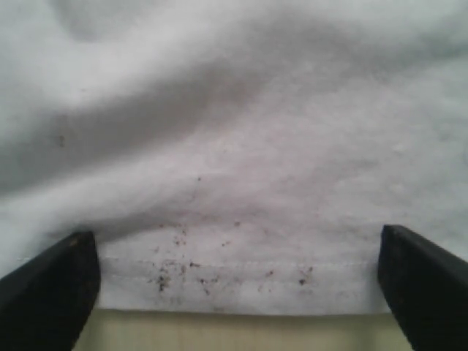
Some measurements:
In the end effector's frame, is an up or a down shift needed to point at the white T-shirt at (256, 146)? up
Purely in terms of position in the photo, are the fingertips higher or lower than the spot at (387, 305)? higher
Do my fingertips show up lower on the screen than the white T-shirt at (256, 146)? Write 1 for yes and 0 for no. 1
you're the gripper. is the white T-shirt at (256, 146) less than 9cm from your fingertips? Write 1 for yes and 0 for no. 1
